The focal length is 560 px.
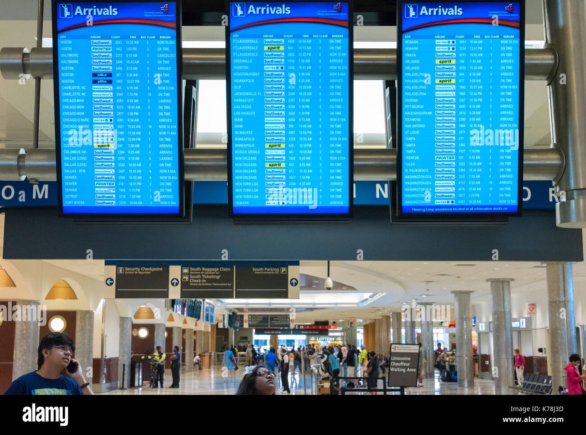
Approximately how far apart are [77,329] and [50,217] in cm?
1695

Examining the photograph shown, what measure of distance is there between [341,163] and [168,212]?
985mm

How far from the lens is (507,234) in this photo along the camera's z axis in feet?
14.3

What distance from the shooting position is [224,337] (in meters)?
62.0

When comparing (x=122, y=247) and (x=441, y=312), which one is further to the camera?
(x=441, y=312)

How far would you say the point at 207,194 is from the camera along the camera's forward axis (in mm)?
4379

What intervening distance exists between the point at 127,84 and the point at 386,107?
144 centimetres

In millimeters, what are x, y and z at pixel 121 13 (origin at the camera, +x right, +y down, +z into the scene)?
(-921, -1093, 3012)

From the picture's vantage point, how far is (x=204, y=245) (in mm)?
4418

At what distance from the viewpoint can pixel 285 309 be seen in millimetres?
46344

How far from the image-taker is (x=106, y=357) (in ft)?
68.9

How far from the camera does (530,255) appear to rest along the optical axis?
429 cm

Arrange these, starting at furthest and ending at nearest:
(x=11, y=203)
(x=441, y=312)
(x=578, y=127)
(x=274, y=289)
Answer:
(x=441, y=312)
(x=274, y=289)
(x=11, y=203)
(x=578, y=127)

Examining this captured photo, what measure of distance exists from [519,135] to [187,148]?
1791 mm

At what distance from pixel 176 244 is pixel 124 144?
1.48 m

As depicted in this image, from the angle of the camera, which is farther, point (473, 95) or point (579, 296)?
point (579, 296)

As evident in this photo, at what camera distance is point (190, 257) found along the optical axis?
4.40 meters

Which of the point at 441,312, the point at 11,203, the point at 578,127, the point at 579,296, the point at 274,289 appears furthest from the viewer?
the point at 441,312

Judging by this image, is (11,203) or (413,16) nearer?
(413,16)

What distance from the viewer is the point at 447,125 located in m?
3.10

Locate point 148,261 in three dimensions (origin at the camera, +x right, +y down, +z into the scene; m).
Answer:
(-2.58, 0.78, 10.06)

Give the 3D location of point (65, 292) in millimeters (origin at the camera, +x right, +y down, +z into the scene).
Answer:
(-8060, 2652, 19938)

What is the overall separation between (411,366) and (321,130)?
1047cm
